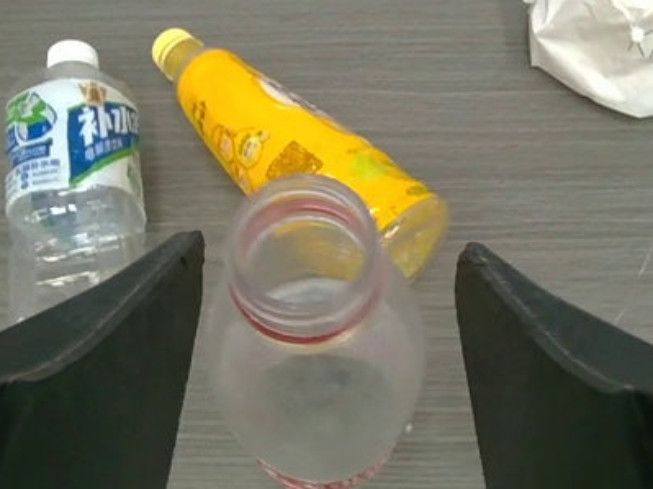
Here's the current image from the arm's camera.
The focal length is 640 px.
Operator: Which way should the gripper drift, left or right, to bump into the white cap at column 71, row 48?
Robot: Left.
Operator: Which answer, right or left, is the mistaken side of the gripper where the white cap at column 71, row 48 sits in the camera view?
Robot: Right.
Operator: If the image is read out row by row starting from the top, is the bottle at column 76, row 211 reached before the white cap at column 71, row 48?
Robot: No.
